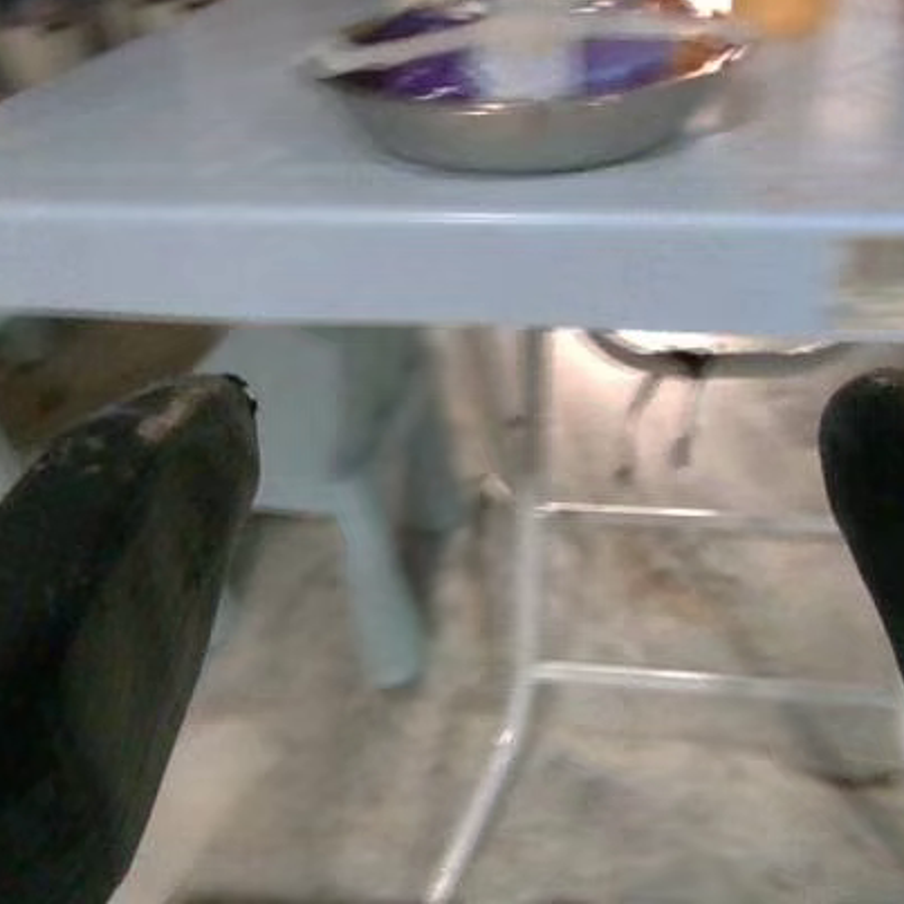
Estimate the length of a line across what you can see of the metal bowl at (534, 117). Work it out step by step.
True size ≈ 11.4 cm
Endpoints: (366, 130), (704, 104)
Size in pixels = √((704 - 366)² + (130 - 104)²) = 339 px
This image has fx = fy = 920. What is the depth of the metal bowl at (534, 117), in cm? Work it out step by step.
Depth = focal length · true size / size in pixels = 920 · 11.4 / 339 = 30.9 cm
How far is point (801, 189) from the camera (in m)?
0.28
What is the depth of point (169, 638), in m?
0.07
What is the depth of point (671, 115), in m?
0.30
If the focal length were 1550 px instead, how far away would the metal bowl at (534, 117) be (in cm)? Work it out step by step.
Depth = focal length · true size / size in pixels = 1550 · 11.4 / 339 = 52.1 cm
